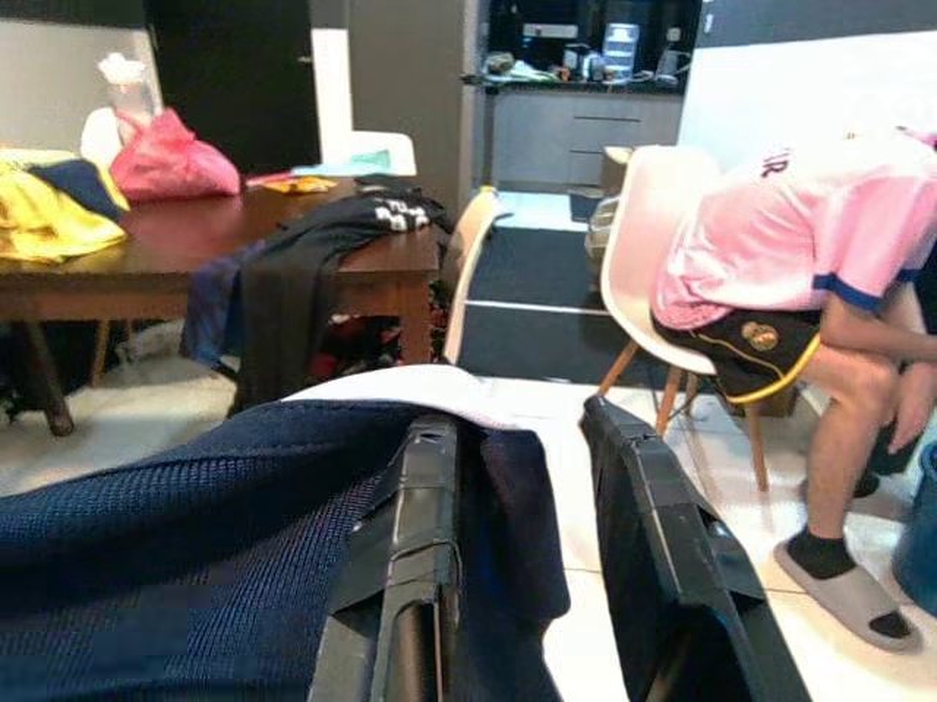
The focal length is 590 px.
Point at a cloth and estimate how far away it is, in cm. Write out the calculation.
Position in the image: (801, 225)
Opposite edges: (785, 149), (802, 309)
Size in pixels = √((802 − 785)² + (309 − 149)²) = 161 px
Real size ≈ 28.2 cm
Depth = focal length × real size ÷ size in pixels = 590 × 28.2 ÷ 161 = 103.3 cm
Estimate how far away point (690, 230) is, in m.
1.155
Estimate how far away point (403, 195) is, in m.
1.095
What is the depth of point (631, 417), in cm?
9.9
